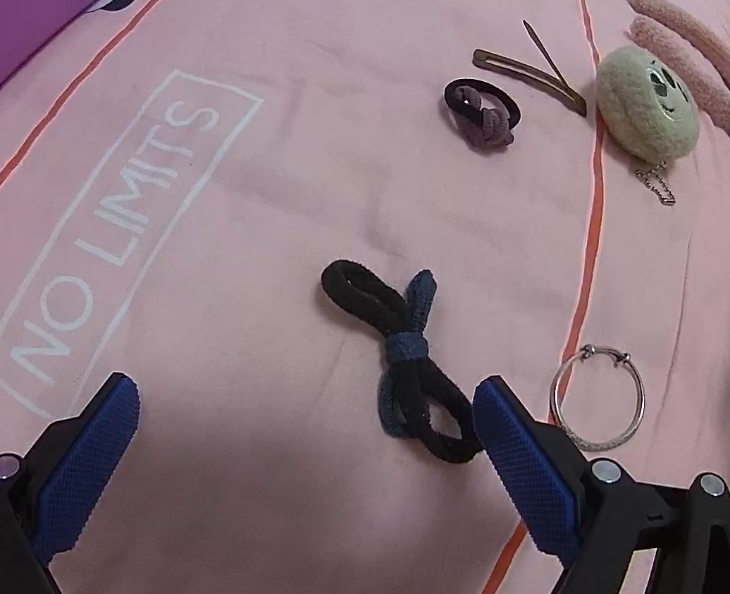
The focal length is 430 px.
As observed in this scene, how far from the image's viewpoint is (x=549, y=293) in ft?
0.538

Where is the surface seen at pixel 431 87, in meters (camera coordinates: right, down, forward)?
(0.034, -0.097, 0.184)

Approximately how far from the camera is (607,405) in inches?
6.15

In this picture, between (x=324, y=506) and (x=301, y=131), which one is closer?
(x=324, y=506)

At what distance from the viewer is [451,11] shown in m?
0.207

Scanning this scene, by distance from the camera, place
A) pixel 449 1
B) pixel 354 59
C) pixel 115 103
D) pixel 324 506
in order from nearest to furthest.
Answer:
pixel 324 506
pixel 115 103
pixel 354 59
pixel 449 1

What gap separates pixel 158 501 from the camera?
0.116 m

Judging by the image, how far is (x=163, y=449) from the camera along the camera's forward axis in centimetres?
12.1

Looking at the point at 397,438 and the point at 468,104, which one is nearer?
the point at 397,438

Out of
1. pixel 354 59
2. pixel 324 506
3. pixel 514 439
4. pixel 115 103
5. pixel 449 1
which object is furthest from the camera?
pixel 449 1

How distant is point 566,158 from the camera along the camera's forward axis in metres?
0.186

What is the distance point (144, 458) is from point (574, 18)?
351 millimetres

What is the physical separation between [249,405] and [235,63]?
5.81 inches

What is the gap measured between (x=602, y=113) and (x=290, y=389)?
0.201 meters

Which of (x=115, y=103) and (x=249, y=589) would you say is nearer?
(x=249, y=589)

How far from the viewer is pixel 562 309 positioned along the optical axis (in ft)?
0.536

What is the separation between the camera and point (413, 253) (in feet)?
0.518

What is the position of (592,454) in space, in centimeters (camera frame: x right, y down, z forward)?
(9.3, 6.4, 14.9)

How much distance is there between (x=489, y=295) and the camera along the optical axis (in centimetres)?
15.9

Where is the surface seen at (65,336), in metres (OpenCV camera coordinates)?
(-0.102, 0.016, 0.123)

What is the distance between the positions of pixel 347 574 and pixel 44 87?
0.247 meters

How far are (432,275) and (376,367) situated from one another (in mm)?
37
